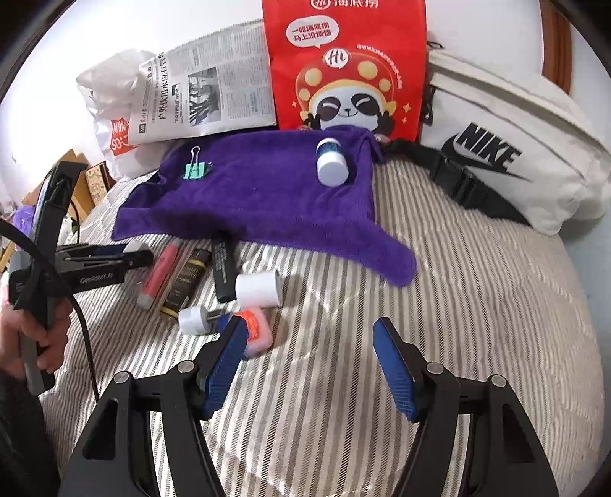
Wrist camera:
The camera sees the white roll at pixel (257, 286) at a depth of 6.6 in.
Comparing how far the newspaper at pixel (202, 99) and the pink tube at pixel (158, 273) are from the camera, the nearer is the pink tube.
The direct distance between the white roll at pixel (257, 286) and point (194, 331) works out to 2.5 in.
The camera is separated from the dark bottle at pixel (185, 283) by 7.7 in.
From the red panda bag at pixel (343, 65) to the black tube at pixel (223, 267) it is 12.2 in.
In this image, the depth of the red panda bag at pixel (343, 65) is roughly 9.7 in.
